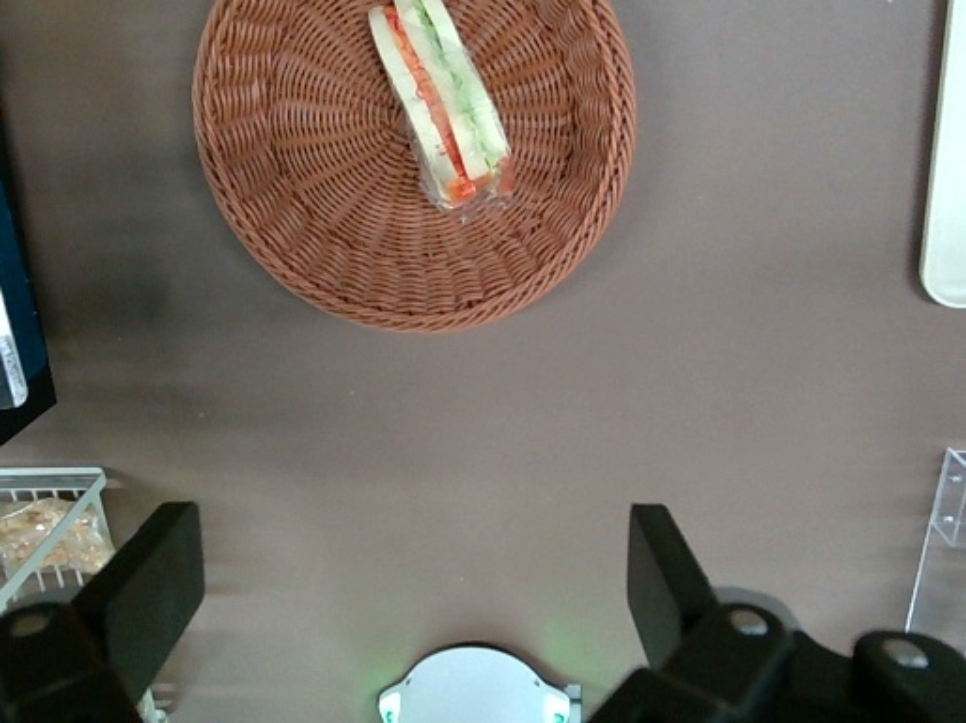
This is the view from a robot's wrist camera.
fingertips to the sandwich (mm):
312
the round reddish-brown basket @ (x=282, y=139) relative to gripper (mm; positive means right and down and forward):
-125, -93, 385
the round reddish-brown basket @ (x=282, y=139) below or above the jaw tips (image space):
above
